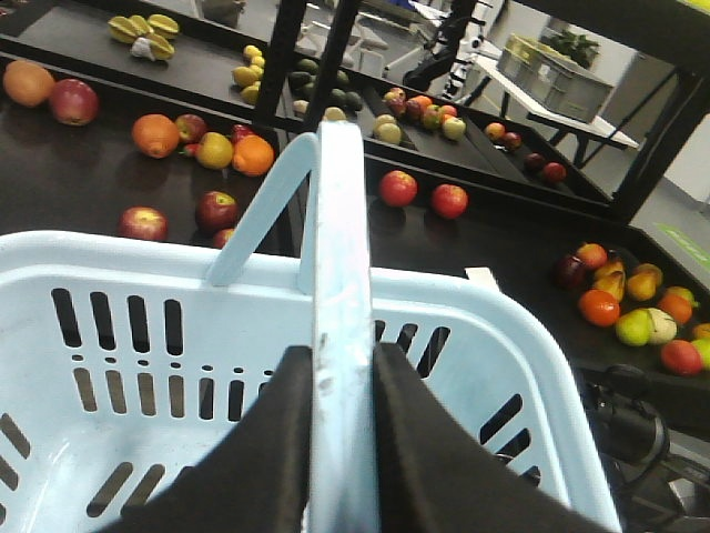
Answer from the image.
the handles near (x=338, y=233) depth (centimetres) ... 14.4
the black display table near (x=67, y=179) distance from the handles near (x=338, y=233) (centimetres) ... 100.2
farther from viewpoint the point at (x=579, y=297) vs the black display table near (x=67, y=179) ... point at (x=579, y=297)
the point at (x=677, y=461) range from camera (centimetres) ... 47.4
farther from viewpoint the point at (x=596, y=297) vs the point at (x=367, y=484) ... point at (x=596, y=297)
